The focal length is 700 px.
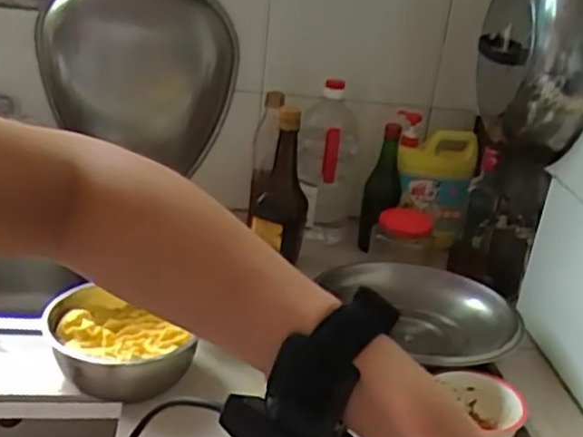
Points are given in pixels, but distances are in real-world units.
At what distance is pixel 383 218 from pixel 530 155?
0.857ft

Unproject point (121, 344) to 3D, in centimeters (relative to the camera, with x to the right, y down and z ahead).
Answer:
(-20.8, 15.5, 86.0)

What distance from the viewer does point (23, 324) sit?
3.154 ft

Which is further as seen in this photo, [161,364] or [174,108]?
[174,108]

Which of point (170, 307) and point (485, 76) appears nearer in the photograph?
point (170, 307)

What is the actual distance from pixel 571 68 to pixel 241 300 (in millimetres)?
865

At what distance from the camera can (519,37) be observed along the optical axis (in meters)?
1.095

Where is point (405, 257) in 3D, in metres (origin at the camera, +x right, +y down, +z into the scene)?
(0.189, 0.066, 1.154)

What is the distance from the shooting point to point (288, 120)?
3.753 feet

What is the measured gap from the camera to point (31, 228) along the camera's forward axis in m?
0.312

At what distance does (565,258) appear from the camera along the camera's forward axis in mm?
1014

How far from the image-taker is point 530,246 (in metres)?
1.126

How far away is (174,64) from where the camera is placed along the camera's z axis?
128.7 centimetres

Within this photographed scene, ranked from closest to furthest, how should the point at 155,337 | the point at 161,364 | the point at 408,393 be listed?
the point at 408,393 < the point at 161,364 < the point at 155,337

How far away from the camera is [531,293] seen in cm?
109.5

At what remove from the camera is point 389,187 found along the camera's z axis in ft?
4.141

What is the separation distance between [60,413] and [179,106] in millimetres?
659

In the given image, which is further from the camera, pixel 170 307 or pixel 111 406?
pixel 111 406

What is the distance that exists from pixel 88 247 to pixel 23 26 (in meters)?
1.082

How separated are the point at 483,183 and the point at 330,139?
0.275 meters

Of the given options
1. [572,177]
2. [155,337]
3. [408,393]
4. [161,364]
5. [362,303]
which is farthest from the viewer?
[572,177]

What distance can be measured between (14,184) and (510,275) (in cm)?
100.1

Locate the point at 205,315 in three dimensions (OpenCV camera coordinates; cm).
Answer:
(-4.0, 4.6, 32.8)
